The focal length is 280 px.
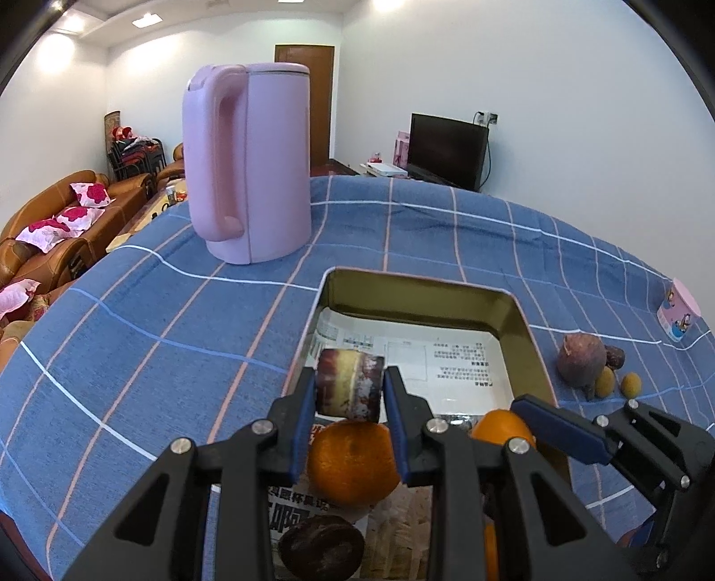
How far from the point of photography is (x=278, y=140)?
219 mm

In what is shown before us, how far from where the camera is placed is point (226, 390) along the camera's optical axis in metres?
0.162

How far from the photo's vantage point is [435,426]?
7.6 cm

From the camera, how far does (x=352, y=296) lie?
0.216m

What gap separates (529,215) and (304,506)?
0.435m

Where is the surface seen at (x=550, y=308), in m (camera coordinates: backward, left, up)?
(-0.252, -0.230, -0.003)

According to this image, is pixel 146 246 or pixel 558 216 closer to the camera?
pixel 146 246

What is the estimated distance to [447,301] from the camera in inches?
8.09

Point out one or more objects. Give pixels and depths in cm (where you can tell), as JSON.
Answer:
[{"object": "dark round fruit", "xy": [322, 545]}, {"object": "small pink cup", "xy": [679, 308]}, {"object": "blue checked tablecloth", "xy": [133, 322], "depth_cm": 19.0}, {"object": "paper-lined metal tray", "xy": [420, 294], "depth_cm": 20.6}, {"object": "tall pink kettle", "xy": [248, 165], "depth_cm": 21.7}]

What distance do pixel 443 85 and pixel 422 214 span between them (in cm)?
195.6

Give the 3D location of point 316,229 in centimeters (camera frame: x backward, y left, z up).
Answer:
(-35.1, 4.4, 10.1)

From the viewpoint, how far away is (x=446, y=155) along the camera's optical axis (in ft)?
4.921

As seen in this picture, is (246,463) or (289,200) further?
(289,200)

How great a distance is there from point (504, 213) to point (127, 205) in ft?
9.140

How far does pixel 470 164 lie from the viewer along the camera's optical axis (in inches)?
52.96

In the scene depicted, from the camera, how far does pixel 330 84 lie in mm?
3071

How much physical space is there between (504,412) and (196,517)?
0.126 meters

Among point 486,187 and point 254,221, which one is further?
point 486,187
